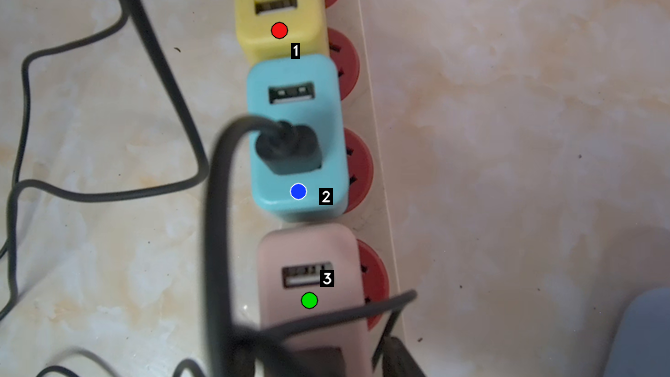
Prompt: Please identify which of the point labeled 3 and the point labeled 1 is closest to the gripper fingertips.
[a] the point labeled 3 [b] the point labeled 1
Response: a

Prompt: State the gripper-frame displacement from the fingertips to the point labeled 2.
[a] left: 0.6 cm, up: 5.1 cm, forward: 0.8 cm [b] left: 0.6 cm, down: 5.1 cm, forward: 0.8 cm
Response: a

